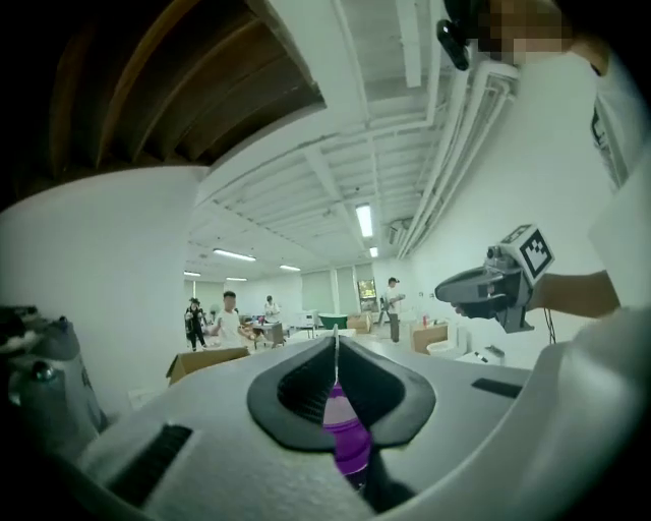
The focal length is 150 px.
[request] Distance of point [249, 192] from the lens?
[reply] 188 centimetres, roughly.
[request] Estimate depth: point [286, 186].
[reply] The depth is 191 centimetres.
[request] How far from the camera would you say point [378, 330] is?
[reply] 469 centimetres or so.
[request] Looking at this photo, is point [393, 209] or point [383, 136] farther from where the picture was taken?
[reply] Point [393, 209] is the farther one.
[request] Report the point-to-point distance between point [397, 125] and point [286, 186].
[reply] roughly 152 centimetres
